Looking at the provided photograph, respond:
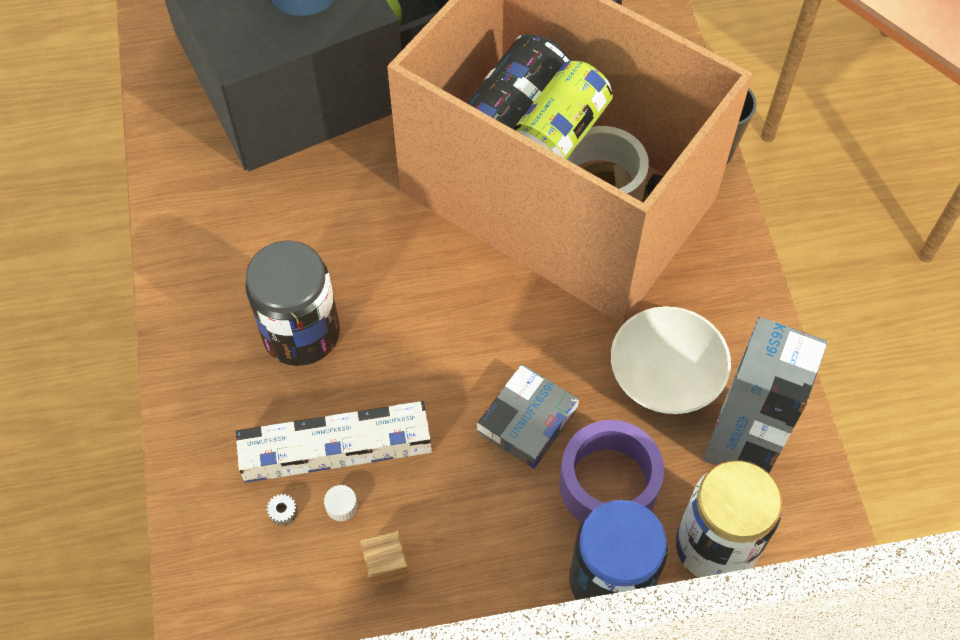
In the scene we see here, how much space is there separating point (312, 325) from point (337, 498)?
174mm

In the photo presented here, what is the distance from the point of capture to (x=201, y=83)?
1.506m

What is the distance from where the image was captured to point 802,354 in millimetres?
1121

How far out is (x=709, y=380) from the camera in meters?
1.311

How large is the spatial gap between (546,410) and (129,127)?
24.10 inches

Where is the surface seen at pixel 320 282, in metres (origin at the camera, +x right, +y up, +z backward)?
(-0.157, 0.037, -1.235)

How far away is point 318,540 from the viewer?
124.3cm

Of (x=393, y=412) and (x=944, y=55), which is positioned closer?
(x=393, y=412)

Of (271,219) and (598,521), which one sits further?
(271,219)

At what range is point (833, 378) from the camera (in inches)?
87.23

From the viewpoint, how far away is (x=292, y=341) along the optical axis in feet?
4.194

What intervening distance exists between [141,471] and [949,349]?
1.430 metres

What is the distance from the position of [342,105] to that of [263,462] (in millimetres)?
434

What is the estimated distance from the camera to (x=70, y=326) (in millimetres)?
2269

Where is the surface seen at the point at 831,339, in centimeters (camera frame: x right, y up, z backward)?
(62.9, -3.5, -225.2)

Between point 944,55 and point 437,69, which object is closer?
point 437,69

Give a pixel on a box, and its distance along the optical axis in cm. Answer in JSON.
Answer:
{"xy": [333, 441], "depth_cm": 125.3}

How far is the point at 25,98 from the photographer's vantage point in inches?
98.99
